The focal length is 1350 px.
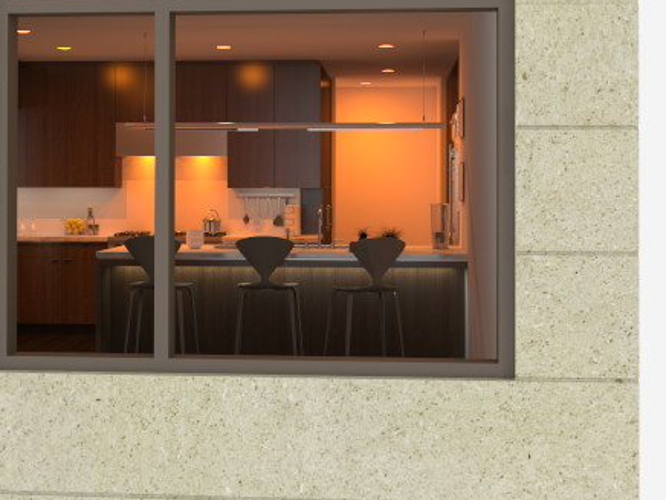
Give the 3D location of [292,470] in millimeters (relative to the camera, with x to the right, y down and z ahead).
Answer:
(-176, 947, 5914)

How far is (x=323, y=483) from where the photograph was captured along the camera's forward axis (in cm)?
591

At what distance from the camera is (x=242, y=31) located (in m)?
10.3

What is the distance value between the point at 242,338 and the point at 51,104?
3935 mm

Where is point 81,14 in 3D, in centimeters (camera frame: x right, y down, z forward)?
(-114, -106, 604)

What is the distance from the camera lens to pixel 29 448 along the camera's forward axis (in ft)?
19.7

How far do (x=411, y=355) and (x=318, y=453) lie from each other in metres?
4.30

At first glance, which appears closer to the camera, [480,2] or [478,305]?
[480,2]

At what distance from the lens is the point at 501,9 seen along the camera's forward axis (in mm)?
5841

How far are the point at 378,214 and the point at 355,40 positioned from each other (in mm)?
5738

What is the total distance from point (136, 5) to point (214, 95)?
6879 mm

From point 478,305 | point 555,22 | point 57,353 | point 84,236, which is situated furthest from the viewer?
point 84,236

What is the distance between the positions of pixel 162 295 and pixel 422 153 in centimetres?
1081

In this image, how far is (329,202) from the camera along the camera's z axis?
570 inches

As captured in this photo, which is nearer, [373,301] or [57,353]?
[57,353]

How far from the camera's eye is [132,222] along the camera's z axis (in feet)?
43.4

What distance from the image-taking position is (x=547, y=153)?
5781 millimetres

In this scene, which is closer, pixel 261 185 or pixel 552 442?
pixel 552 442

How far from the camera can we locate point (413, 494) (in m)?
5.89

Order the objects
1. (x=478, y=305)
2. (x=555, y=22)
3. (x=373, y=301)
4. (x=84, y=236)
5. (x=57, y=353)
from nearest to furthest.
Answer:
1. (x=555, y=22)
2. (x=57, y=353)
3. (x=478, y=305)
4. (x=373, y=301)
5. (x=84, y=236)

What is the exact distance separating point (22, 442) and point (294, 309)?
3.99 metres

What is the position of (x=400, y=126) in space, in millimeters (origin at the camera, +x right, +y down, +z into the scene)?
(518, -944, 10319)

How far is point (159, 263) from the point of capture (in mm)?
5998
